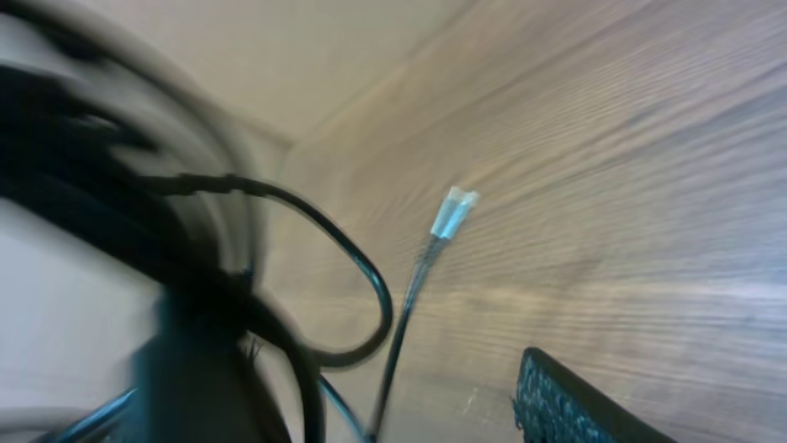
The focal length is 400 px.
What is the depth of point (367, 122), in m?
0.663
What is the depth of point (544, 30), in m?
0.384
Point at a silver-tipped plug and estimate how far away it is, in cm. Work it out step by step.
Location: (460, 201)
Edges: (436, 237), (466, 192)
Size in pixels = √((466 - 436)² + (237 - 192)²) = 54 px
Physical size ≈ 5.5 cm
Distance = focal length · physical size / size in pixels = 400 · 5.5 / 54 = 40.7 cm
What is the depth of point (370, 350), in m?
0.435
